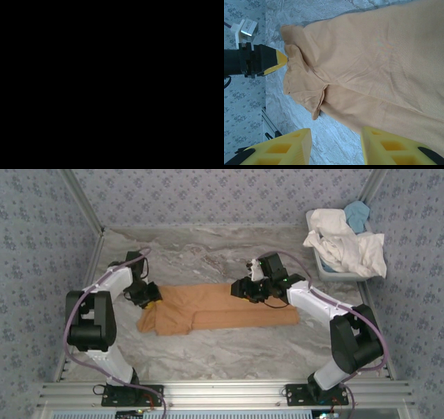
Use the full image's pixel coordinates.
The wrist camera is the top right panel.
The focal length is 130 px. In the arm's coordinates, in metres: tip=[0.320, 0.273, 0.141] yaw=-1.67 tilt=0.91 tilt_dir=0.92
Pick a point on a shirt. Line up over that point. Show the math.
Shirt: at (378, 51)
Going straight down, the gripper lands at: (404, 107)
Gap right in the image ≈ -0.034 m
Gap up in the image ≈ 0.078 m
Image right, in the arm's axes = (cos(yaw), sin(yaw)) = (cos(-1.67), sin(-1.67)) = (-0.099, -0.995)
Image up, in the arm's axes = (-sin(yaw), cos(yaw)) = (0.995, -0.099)
Move = gap right * image right + gap up * image up = -0.034 * (-0.099, -0.995) + 0.078 * (0.995, -0.099) = (0.081, 0.026) m
New position = tip + move = (0.320, 0.273) + (0.081, 0.026) = (0.401, 0.299) m
Length of the move = sqrt(0.081^2 + 0.026^2) = 0.085 m
Lined up to begin with (within 0.02 m)? 0.085 >= 0.02, so no
